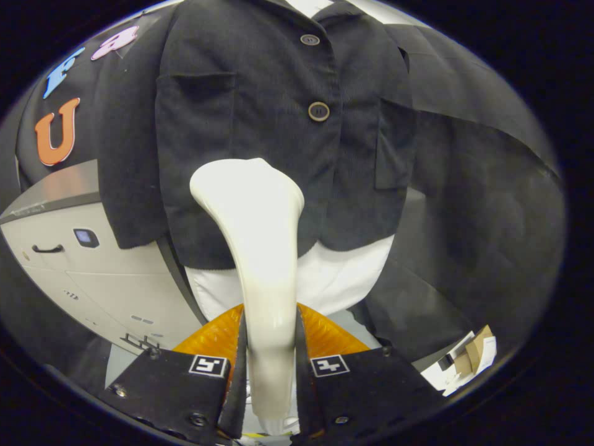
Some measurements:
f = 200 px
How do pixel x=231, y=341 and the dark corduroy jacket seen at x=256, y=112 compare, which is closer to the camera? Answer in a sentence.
Out of pixel x=231, y=341 and the dark corduroy jacket seen at x=256, y=112, closest to the camera is pixel x=231, y=341.

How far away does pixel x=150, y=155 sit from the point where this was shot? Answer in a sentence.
Pixel x=150, y=155 lies at roughly 15.7 cm from the camera.

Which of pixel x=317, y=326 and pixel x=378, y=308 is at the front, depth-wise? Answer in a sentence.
Looking at pixel x=317, y=326 and pixel x=378, y=308, what sits nearer the lens is pixel x=317, y=326.

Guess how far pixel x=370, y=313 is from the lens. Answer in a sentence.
Pixel x=370, y=313 appears at a camera distance of 98.1 cm.

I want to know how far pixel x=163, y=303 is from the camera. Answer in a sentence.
Relative to the camera, pixel x=163, y=303 sits at a depth of 31.2 cm.

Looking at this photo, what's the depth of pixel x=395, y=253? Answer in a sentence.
Pixel x=395, y=253 lies at roughly 87.1 cm from the camera.

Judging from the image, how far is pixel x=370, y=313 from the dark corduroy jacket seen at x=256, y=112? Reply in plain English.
Straight-line distance, pixel x=370, y=313 to the dark corduroy jacket seen at x=256, y=112: 118.4 cm.

